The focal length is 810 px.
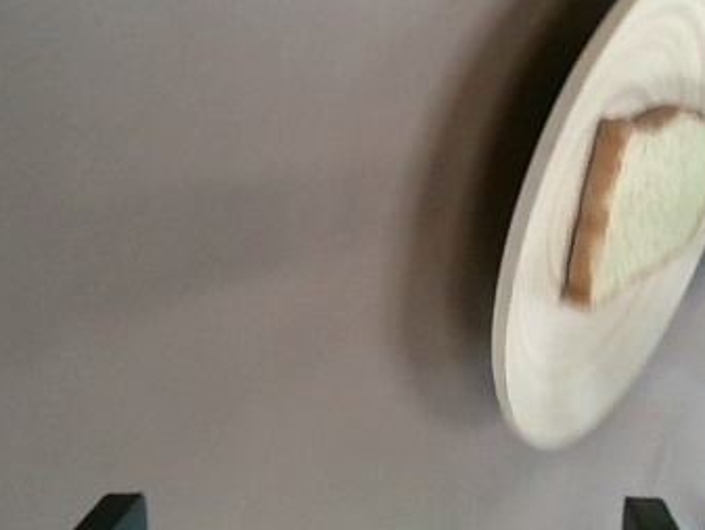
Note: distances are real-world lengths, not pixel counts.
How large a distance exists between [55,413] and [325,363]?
12.0cm

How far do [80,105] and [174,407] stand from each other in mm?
114

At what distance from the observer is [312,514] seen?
1.246 feet

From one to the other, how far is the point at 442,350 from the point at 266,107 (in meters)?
0.19

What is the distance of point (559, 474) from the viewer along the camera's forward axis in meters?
0.63

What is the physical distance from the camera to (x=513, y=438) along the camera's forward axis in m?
0.53

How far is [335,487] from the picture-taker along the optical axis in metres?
0.39

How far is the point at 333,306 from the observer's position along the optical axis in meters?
0.34

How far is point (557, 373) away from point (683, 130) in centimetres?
16.4

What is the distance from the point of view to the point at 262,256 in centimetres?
29.4

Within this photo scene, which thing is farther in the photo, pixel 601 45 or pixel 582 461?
pixel 582 461

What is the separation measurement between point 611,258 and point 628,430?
0.34 meters

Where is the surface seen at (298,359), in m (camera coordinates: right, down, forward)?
(-0.021, 0.037, 0.330)

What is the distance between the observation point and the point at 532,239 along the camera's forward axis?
1.144ft

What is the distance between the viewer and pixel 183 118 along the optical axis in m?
0.25

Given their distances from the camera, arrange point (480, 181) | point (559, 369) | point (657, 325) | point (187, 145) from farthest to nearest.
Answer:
point (657, 325) > point (559, 369) > point (480, 181) > point (187, 145)

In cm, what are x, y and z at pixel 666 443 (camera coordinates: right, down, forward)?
(35.1, 19.9, 88.1)

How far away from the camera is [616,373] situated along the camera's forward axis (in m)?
0.53

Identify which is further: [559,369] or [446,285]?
[559,369]

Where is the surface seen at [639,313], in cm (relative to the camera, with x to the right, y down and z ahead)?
(19.6, 3.3, 53.8)

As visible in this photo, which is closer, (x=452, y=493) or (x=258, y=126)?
(x=258, y=126)

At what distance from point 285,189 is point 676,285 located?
0.37 m

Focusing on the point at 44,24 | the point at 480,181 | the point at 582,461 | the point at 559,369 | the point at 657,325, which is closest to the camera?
the point at 44,24
